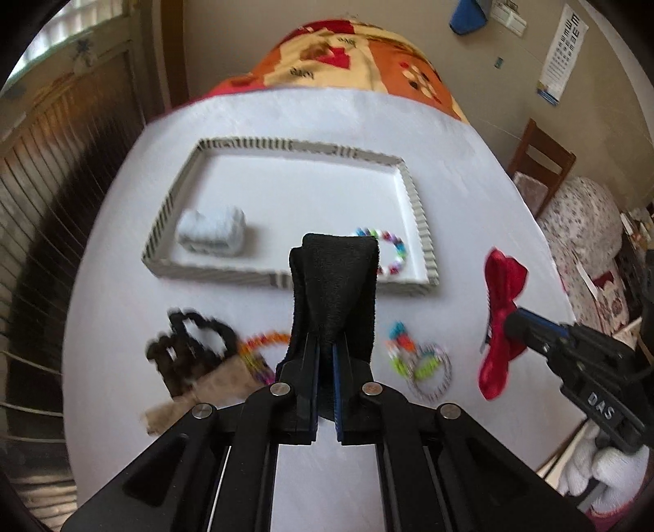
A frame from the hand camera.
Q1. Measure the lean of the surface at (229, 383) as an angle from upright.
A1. approx. 83°

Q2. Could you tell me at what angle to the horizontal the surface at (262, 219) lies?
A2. approx. 1°

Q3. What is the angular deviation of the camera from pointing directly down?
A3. approx. 31°

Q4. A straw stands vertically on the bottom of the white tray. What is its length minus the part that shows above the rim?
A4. approx. 34 millimeters

